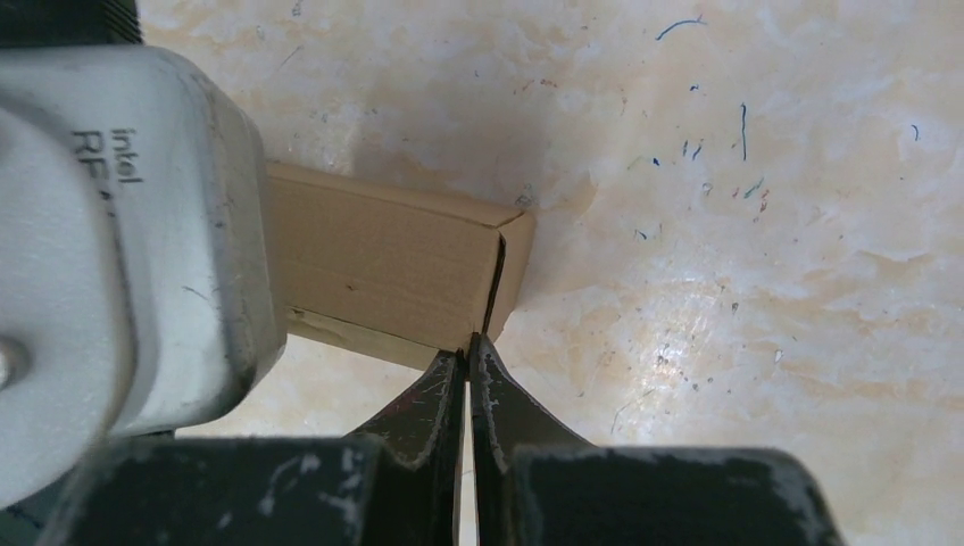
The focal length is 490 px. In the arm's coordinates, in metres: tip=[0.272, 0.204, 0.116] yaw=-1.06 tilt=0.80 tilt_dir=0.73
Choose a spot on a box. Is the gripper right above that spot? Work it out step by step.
Box: at (402, 258)
Spot straight below the gripper: (511, 303)
Offset right in the image ≈ -0.023 m
Offset up in the image ≈ 0.025 m
Image right, in the arm's axes = (cos(yaw), sin(yaw)) = (cos(-1.06), sin(-1.06)) = (0.489, -0.872)
Image up, in the arm's axes = (-sin(yaw), cos(yaw)) = (0.872, 0.489)
Move = offset right · image right + offset up · image up = -0.023 · (0.489, -0.872) + 0.025 · (0.872, 0.489) = (0.011, 0.032) m
Goal = tip + move = (0.272, 0.204) + (0.011, 0.032) = (0.283, 0.236) m
Distance to move = √(0.011² + 0.032²) = 0.034 m
Lined up (within 0.02 m)? 0.034 ≥ 0.02, so no
